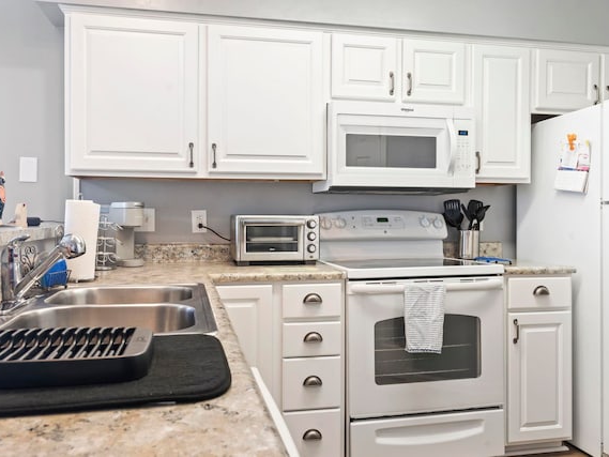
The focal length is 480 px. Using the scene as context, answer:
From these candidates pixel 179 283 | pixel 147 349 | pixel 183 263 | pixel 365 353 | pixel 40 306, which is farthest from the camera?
pixel 183 263

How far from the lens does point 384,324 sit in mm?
2081

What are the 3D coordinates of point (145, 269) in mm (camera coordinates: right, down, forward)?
(-733, 187, 2197)

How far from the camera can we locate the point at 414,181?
2.38m

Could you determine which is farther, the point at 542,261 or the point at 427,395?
the point at 542,261

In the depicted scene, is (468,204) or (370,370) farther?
(468,204)

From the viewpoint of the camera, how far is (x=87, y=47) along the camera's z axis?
6.93 ft

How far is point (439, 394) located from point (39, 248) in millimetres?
1785

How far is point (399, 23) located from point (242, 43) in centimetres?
89

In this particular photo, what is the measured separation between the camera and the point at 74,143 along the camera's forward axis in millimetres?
2095

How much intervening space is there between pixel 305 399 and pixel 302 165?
1.07 metres

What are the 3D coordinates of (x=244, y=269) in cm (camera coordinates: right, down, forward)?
(-27, 18, 217)

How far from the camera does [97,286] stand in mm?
1600

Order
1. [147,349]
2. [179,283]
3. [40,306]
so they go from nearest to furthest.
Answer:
1. [147,349]
2. [40,306]
3. [179,283]

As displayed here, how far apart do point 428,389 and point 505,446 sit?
0.54 meters

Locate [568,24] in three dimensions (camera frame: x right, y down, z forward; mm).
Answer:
(1494, -1155, 2737)

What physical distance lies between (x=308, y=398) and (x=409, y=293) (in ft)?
2.01

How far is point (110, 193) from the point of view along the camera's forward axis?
243cm

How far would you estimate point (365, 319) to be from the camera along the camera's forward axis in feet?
6.73

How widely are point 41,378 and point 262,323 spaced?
4.61 feet

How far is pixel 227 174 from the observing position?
2261mm

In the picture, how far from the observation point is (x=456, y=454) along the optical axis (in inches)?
84.3

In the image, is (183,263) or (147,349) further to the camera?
(183,263)
